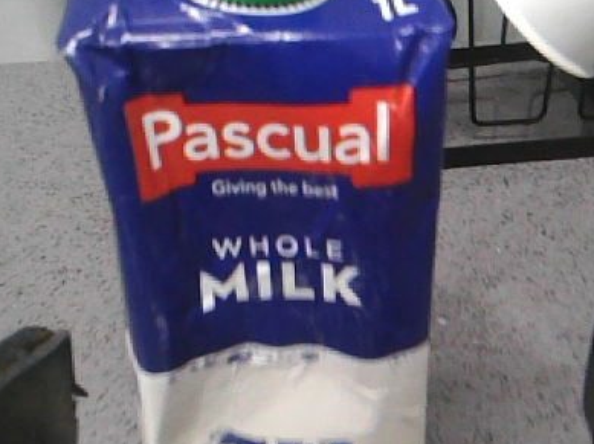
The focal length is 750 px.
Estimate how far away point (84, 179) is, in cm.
44.3
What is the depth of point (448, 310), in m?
0.342
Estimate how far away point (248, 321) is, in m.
0.169
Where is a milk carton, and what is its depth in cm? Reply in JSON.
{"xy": [255, 34], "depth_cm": 13.6}
